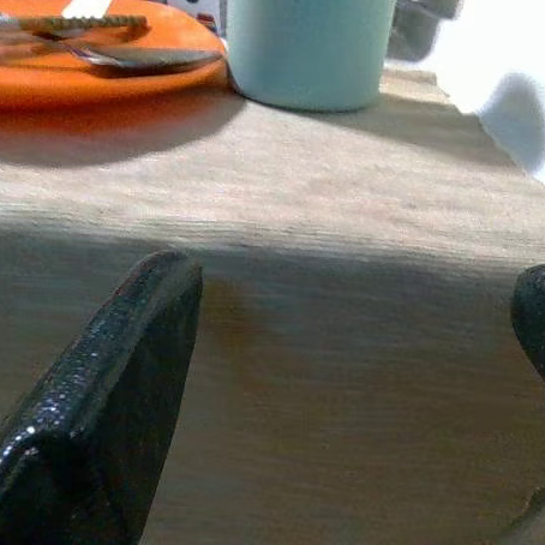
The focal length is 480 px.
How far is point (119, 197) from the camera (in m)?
0.125
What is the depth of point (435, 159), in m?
0.186
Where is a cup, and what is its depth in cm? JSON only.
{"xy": [310, 36], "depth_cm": 20.9}
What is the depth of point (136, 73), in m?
0.205
